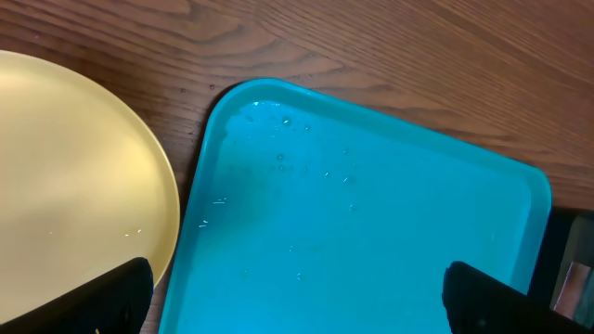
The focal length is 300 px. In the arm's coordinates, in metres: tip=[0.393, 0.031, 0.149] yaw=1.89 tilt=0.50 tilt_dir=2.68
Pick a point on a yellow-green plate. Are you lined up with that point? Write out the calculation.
Yellow-green plate: pixel (89, 200)
Going straight down, the gripper lands at: (227, 189)
Error right in the image ≈ -0.094 m
Error up in the image ≈ -0.003 m
Image right, in the arm's axes = (cos(yaw), sin(yaw)) = (cos(1.89), sin(1.89)) = (-0.314, 0.949)
Image up, in the arm's axes = (-sin(yaw), cos(yaw)) = (-0.949, -0.314)
Move = error right × image right + error up × image up = -0.094 × (-0.314, 0.949) + (-0.003) × (-0.949, -0.314) = (0.032, -0.088) m
New position = tip + move = (0.393, 0.031) + (0.032, -0.088) = (0.425, -0.057) m
Length of the move = √(0.032² + (-0.088)²) = 0.094 m
Lined up (within 0.02 m)? 0.094 ≥ 0.02, so no
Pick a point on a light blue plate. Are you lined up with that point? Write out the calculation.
Light blue plate: pixel (345, 199)
Going straight down, the gripper lands at: (227, 189)
Error right in the image ≈ 0.107 m
Error up in the image ≈ -0.016 m
Image right, in the arm's axes = (cos(yaw), sin(yaw)) = (cos(1.89), sin(1.89)) = (-0.314, 0.949)
Image up, in the arm's axes = (-sin(yaw), cos(yaw)) = (-0.949, -0.314)
Move = error right × image right + error up × image up = 0.107 × (-0.314, 0.949) + (-0.016) × (-0.949, -0.314) = (-0.018, 0.107) m
New position = tip + move = (0.393, 0.031) + (-0.018, 0.107) = (0.375, 0.138) m
Length of the move = √((-0.018)² + 0.107²) = 0.109 m
Lined up (within 0.02 m)? 0.109 ≥ 0.02, so no
